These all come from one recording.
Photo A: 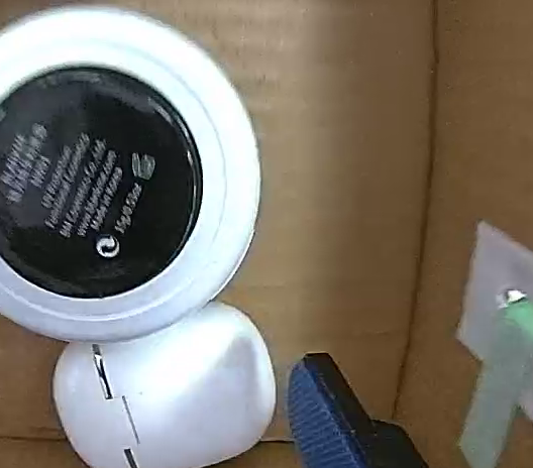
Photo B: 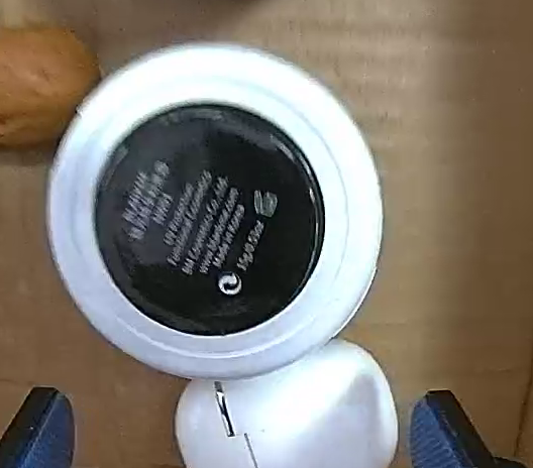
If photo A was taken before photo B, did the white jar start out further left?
Yes
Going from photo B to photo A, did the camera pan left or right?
Right
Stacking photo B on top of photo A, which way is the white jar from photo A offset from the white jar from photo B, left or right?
Left
